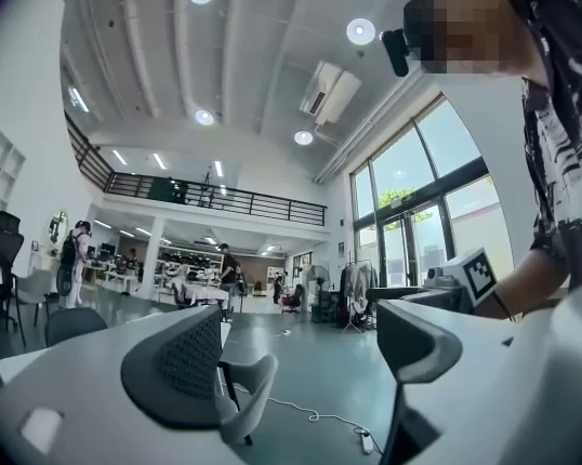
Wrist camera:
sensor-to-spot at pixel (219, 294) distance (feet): 9.4
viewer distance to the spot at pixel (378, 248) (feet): 11.8
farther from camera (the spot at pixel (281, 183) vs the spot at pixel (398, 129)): spot at pixel (281, 183)
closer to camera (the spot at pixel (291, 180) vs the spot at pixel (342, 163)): spot at pixel (342, 163)
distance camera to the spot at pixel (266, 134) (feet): 17.9
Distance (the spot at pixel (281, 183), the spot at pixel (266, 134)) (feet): 6.4
